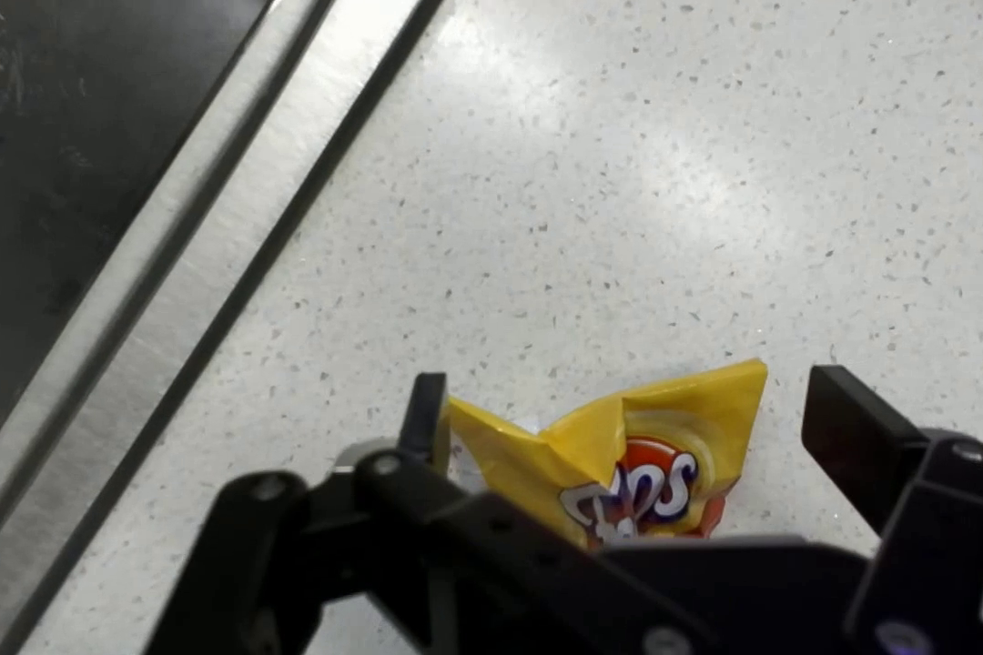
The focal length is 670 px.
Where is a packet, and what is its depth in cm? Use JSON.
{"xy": [688, 447], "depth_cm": 20.7}
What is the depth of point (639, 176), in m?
0.25
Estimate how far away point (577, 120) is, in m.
0.25
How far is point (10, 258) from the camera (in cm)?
35.7
